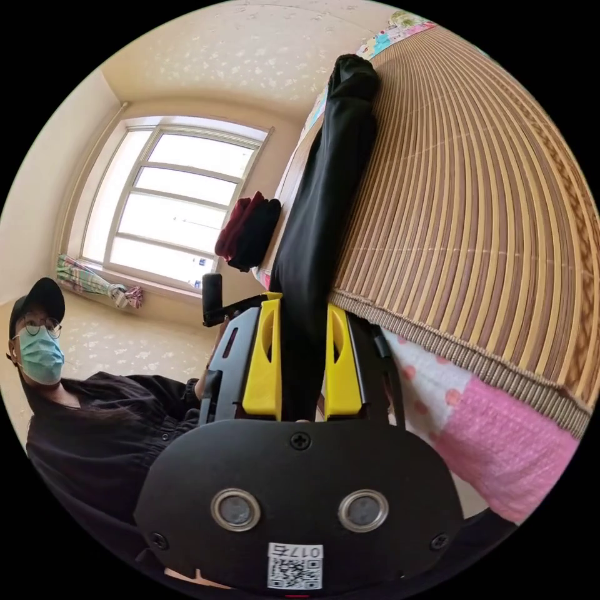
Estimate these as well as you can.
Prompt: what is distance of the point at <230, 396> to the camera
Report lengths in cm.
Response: The point at <230, 396> sits about 6.2 centimetres away.

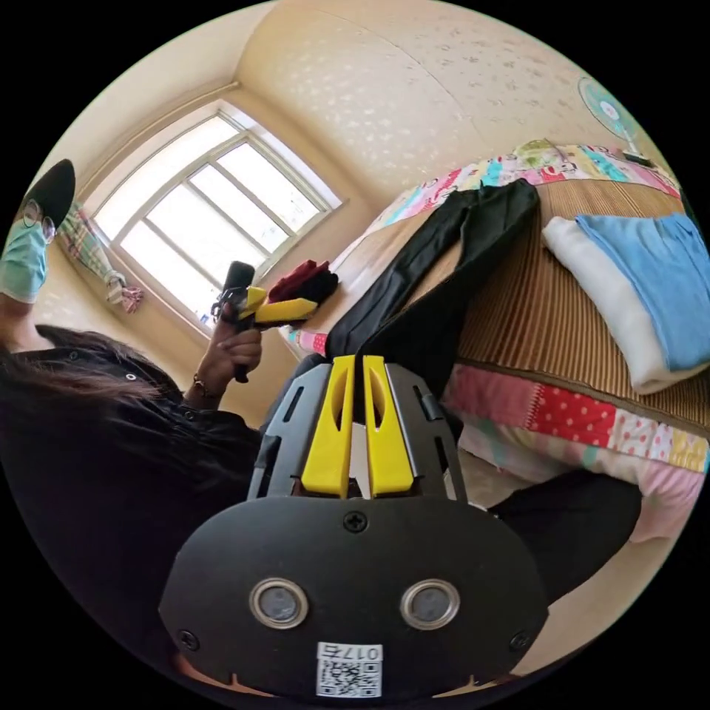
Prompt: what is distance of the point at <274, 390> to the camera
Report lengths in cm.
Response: The point at <274, 390> sits about 170.6 centimetres away.

